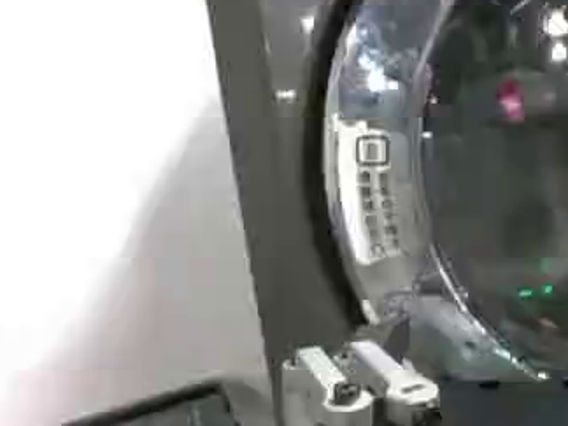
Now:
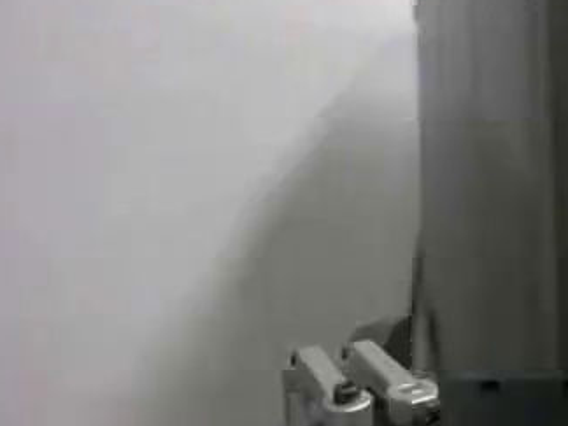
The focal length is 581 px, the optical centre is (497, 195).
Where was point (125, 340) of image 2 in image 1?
[29, 318]
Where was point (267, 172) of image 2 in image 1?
[142, 153]
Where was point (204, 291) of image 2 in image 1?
[98, 267]
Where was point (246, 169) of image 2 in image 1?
[121, 152]
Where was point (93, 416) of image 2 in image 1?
[10, 387]
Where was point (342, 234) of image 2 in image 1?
[223, 200]
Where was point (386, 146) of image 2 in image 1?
hidden
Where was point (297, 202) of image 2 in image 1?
[175, 176]
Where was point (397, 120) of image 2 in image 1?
hidden
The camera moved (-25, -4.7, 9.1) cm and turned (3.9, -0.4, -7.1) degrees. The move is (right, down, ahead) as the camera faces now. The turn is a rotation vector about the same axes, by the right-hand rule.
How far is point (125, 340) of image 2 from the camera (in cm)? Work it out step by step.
In image 1: (29, 318)
Lens distortion: too large to triangulate
Estimated depth ≈ 89.8 cm
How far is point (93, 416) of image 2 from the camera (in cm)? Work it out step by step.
In image 1: (10, 387)
Lens distortion: too large to triangulate
Estimated depth ≈ 87.6 cm
